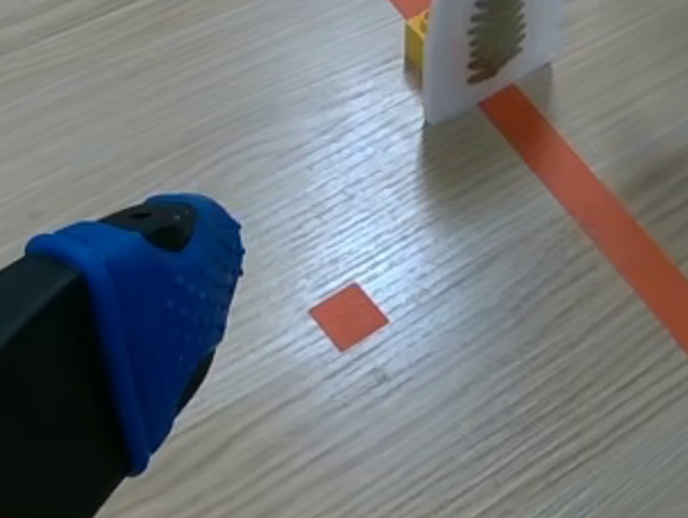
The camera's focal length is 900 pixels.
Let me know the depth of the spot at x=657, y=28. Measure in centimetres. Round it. 37 centimetres
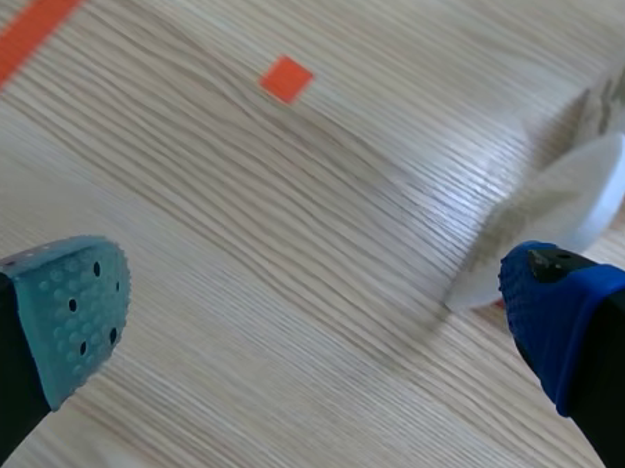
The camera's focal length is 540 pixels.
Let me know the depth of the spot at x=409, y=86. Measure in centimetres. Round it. 26 centimetres
